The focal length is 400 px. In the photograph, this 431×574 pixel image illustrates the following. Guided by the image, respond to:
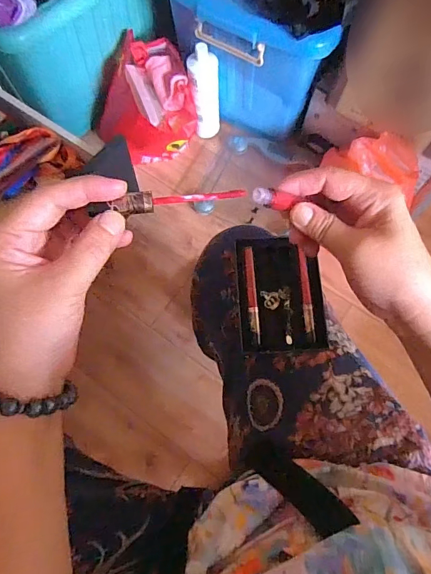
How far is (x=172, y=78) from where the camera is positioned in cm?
93.3

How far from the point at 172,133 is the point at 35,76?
0.308 metres

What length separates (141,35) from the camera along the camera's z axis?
98.9 centimetres

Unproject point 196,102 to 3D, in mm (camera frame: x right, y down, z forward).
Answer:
(-46, -458, 971)

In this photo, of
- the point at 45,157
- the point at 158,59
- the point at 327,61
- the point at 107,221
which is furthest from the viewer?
the point at 158,59

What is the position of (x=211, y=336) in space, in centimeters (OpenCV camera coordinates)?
(-0.4, 6.0, 49.0)

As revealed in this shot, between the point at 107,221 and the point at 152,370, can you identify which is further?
the point at 152,370

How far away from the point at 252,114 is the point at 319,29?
0.939 ft

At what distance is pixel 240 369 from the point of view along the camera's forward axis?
1.466 ft

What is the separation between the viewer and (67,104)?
37.65 inches

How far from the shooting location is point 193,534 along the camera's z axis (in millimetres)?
360

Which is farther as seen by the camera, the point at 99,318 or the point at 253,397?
the point at 99,318

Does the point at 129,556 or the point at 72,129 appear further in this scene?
the point at 72,129

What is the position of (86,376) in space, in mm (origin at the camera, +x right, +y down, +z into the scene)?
(-275, 191, 864)

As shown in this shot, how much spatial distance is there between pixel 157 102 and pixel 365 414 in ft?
2.749

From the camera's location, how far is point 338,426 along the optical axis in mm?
393

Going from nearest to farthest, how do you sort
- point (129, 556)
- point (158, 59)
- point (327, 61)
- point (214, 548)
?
1. point (214, 548)
2. point (129, 556)
3. point (327, 61)
4. point (158, 59)

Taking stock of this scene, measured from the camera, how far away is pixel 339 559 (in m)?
0.254

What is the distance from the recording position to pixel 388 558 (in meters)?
0.238

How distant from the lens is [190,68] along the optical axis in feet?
2.967

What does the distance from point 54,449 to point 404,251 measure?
257 mm

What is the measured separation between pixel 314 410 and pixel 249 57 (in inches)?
30.42

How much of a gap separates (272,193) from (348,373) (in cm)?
23.4
